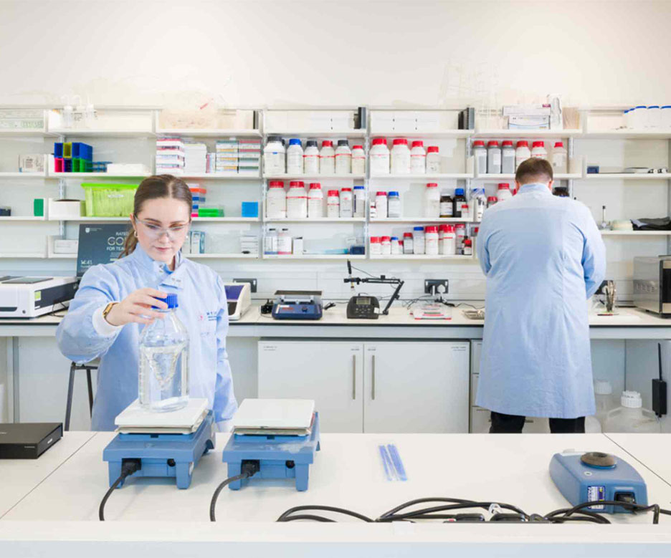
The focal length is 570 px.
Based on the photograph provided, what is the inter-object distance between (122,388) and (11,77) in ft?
10.2

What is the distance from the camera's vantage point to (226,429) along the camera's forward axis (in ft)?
5.86

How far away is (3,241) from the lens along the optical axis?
3863 millimetres

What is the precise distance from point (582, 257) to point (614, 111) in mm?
1655

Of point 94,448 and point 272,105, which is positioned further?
point 272,105

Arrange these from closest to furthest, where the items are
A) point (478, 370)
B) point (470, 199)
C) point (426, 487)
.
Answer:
point (426, 487) < point (478, 370) < point (470, 199)

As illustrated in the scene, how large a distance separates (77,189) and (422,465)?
3370 millimetres

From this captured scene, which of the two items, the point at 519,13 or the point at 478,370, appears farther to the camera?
the point at 519,13

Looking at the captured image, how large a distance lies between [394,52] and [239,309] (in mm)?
2026

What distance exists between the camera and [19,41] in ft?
12.4

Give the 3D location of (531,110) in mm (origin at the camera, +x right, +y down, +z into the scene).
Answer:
(1229, -1056, 3559)

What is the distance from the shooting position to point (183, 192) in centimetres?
179

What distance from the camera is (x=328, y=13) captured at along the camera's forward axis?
12.4 ft

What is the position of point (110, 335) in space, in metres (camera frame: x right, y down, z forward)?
(-0.56, 0.14, 1.41)

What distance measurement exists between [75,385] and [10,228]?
1.20 meters

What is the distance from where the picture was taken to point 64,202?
364 cm

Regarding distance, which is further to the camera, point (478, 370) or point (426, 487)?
point (478, 370)

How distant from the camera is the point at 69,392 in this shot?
3.15 m

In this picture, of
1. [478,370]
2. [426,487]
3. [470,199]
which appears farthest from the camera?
[470,199]

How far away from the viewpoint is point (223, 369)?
183 cm

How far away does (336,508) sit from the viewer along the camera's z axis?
41.3 inches

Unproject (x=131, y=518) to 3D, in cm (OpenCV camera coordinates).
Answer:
(-37, 44, 104)

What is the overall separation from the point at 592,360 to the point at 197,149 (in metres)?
2.92
